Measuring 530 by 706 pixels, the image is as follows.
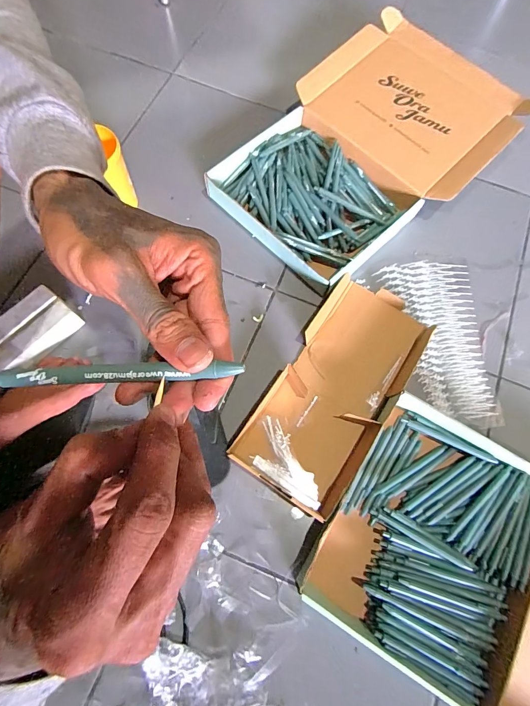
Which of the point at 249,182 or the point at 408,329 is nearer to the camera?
the point at 408,329

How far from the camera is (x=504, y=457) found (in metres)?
0.475

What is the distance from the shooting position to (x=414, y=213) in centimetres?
61.1

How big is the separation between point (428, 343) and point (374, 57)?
56.6 cm

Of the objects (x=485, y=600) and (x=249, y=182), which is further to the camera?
(x=249, y=182)

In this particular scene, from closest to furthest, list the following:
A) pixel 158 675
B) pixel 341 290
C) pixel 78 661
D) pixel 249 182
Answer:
pixel 78 661
pixel 158 675
pixel 341 290
pixel 249 182

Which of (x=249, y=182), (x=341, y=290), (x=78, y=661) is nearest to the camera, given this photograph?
(x=78, y=661)

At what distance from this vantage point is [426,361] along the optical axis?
21.87 inches

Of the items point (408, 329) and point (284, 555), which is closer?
point (284, 555)

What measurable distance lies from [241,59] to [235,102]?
12.1cm

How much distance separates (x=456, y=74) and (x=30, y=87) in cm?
76.5

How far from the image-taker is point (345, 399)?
0.536 metres

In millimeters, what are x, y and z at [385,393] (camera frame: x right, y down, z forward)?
(194, 64, 539)

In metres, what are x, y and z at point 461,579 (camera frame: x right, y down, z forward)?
(0.257, 0.295, 0.434)

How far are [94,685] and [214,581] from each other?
0.179m

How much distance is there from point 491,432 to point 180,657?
524 mm

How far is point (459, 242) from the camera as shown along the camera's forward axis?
0.630 meters

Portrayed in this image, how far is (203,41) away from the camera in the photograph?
79.3 centimetres

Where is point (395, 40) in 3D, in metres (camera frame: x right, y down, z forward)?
(0.256, -0.610, 0.661)

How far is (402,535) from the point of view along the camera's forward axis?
1.494 ft

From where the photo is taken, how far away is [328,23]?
779 mm

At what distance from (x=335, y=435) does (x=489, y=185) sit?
58.4 cm

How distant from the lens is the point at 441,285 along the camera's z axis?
1.964ft
